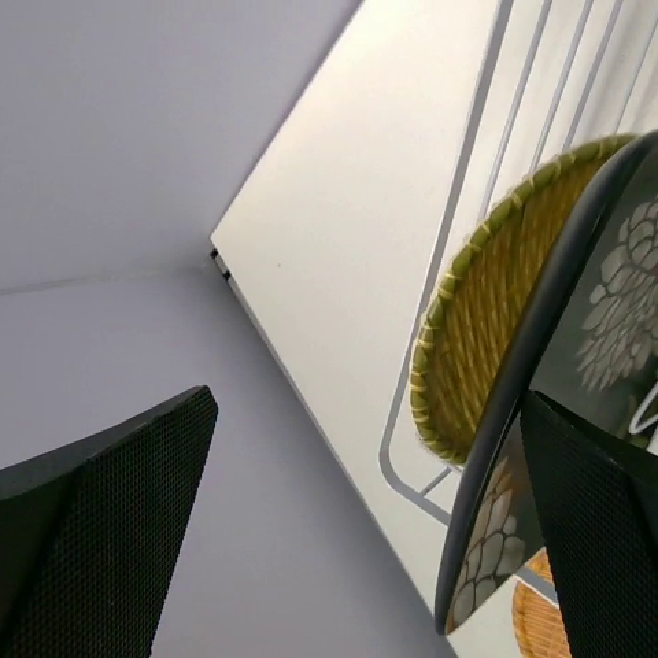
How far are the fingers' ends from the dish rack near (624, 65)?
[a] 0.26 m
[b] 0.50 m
a

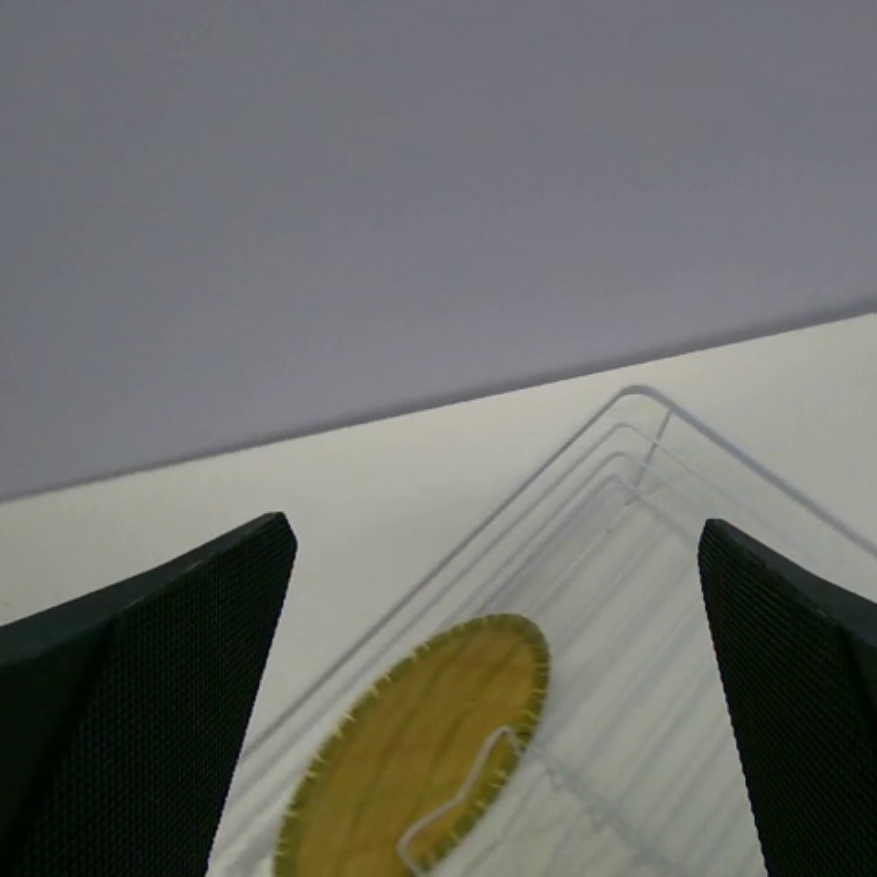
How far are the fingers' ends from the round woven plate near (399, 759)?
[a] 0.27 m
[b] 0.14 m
a

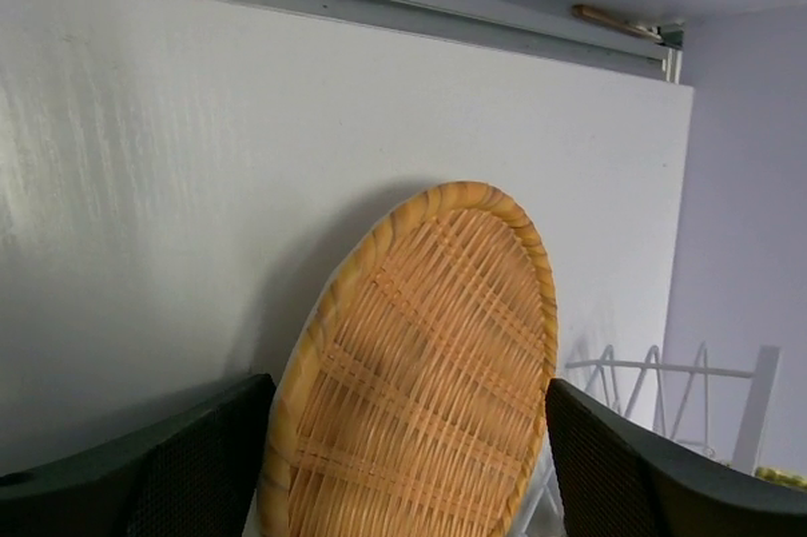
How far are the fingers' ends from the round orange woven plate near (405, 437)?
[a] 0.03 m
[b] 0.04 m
b

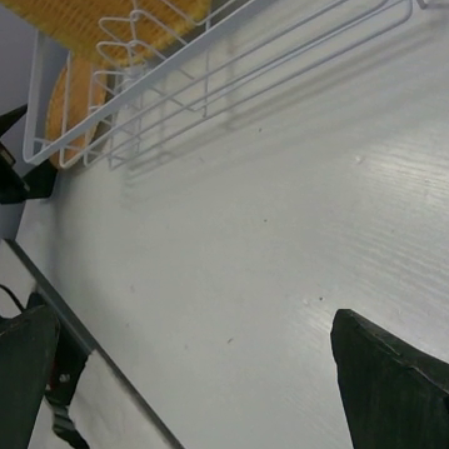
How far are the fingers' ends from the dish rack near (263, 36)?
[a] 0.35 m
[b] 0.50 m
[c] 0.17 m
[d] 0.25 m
a

